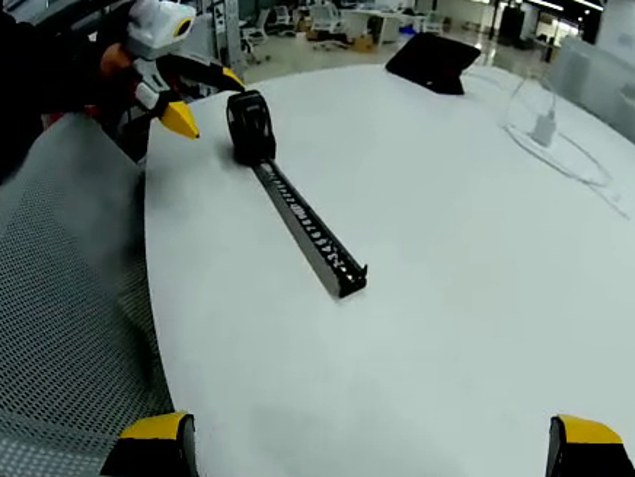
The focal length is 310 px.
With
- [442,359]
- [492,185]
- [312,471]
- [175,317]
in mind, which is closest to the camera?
[312,471]

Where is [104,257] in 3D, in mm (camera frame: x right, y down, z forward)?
(-220, 13, 260)

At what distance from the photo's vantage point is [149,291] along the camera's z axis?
0.920 feet

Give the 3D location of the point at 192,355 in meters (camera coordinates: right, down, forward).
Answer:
(-0.095, 0.083, 0.205)

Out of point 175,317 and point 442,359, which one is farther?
point 175,317

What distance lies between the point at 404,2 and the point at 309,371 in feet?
17.83

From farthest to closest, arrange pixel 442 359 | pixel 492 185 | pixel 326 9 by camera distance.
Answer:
pixel 326 9 > pixel 492 185 > pixel 442 359

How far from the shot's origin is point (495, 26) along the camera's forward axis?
3.96m

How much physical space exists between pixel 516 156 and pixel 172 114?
18.01 inches

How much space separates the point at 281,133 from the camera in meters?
0.44

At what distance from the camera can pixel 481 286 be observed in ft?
0.75

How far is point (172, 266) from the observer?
0.889 ft

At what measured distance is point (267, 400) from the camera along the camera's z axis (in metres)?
0.18

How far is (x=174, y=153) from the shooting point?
0.44 meters

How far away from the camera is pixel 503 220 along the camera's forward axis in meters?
0.28

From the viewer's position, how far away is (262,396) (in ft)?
0.59

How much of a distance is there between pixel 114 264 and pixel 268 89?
0.48m

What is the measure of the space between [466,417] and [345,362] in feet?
0.29

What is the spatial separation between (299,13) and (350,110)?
4521mm

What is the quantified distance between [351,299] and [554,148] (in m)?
0.48

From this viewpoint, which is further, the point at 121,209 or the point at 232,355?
the point at 121,209

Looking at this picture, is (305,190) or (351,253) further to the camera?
(305,190)

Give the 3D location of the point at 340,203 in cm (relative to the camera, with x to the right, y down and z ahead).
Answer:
(2.2, -3.5, 31.2)
